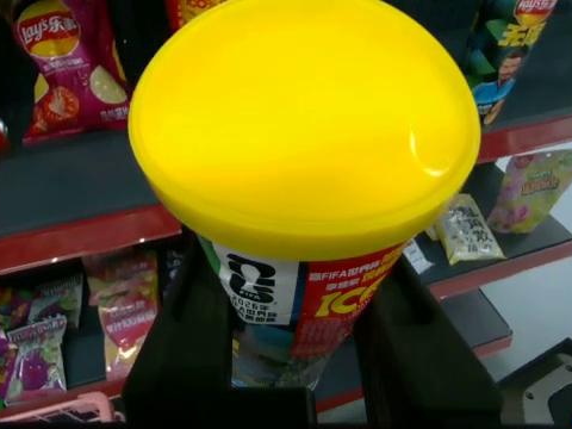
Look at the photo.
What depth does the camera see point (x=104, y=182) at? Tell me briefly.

445 millimetres, roughly.

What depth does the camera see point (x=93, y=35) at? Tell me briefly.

494 millimetres, roughly.

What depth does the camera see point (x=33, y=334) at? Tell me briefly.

698 millimetres, roughly.

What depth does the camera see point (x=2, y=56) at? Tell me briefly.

529 millimetres, roughly.

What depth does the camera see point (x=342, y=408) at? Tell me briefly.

1128 millimetres, roughly.

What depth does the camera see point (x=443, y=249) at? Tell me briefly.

929 millimetres, roughly.

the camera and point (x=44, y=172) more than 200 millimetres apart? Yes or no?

Yes.

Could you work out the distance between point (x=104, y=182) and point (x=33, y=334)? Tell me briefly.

~455 millimetres

